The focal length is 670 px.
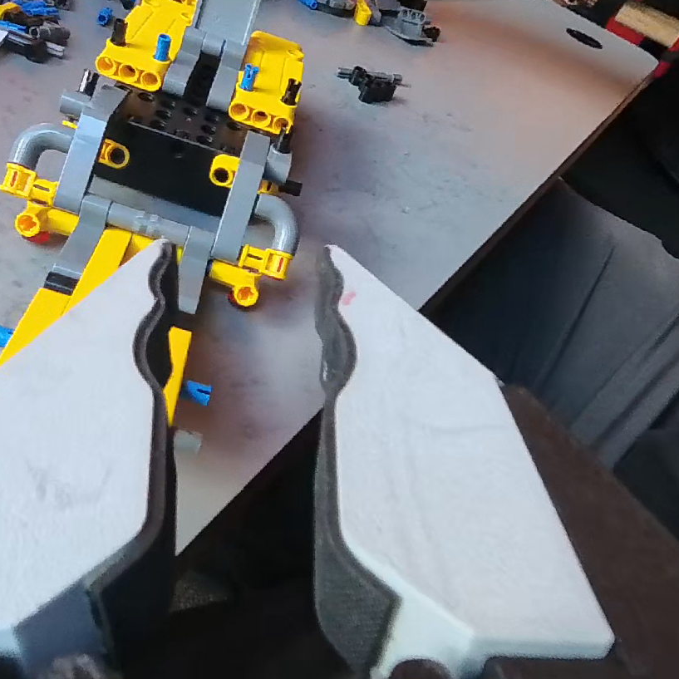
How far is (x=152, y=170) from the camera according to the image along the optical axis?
0.209 metres

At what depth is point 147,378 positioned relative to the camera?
92mm

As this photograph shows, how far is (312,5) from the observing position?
42.0 centimetres

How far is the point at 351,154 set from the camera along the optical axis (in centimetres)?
30.7

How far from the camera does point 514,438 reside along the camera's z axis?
9.0cm

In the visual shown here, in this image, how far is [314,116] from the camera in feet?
1.049
